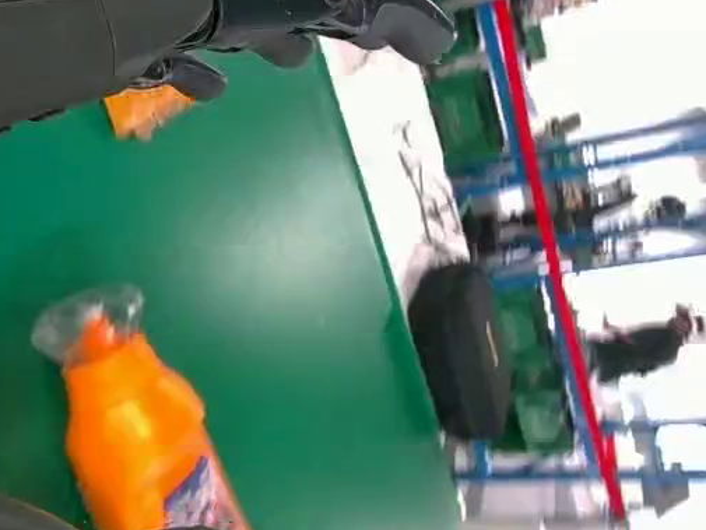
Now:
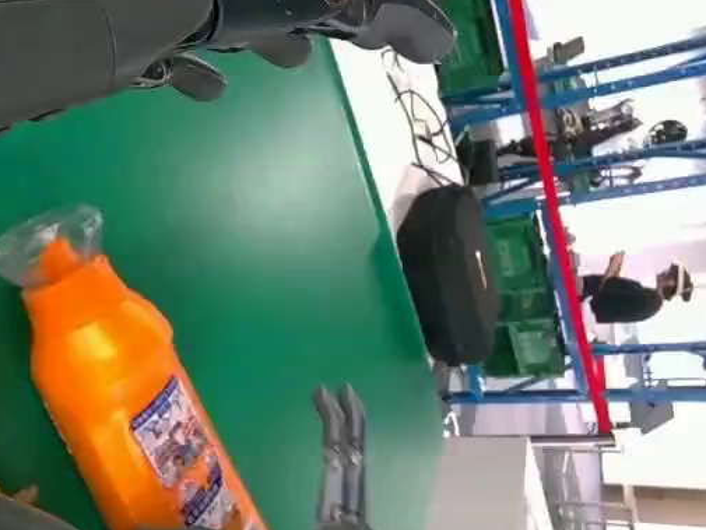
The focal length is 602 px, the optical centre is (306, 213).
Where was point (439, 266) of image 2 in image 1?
[451, 341]
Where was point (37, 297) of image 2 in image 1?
[76, 374]
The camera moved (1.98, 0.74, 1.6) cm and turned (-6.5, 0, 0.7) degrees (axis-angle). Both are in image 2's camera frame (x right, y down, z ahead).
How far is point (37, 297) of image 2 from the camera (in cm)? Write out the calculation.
Same point in image 1: (76, 374)
Lens distortion: small
Corrected for the turn = (76, 374) rotated by (6.5, 0, -0.7) degrees = (83, 305)
Shift in x = 83 - 37 = 46 px
Pixels from centre = 83 - 306 = -223 px
Depth = (focal length * move right - pixels from centre * move ahead) / shift = (602 * 1.98 - (-223) * 1.6) / 46 = (1191.96 - (-356.8)) / 46 = 1548.76 / 46 = 33.7 cm
